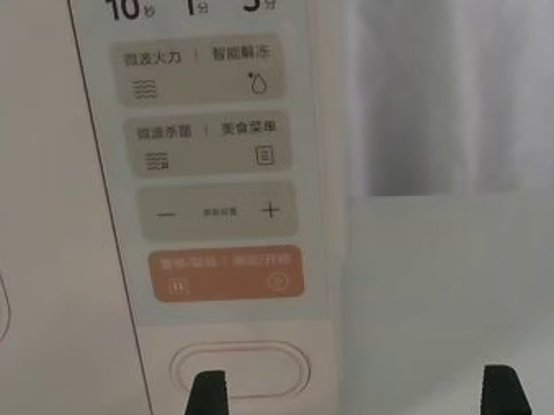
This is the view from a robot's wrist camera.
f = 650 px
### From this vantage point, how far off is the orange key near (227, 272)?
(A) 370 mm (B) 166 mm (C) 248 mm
C

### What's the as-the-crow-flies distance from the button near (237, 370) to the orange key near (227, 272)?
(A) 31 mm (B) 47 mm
B

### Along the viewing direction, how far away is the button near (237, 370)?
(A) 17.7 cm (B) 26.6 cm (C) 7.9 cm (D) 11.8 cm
B

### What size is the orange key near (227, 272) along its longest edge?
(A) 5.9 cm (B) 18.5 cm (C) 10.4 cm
A

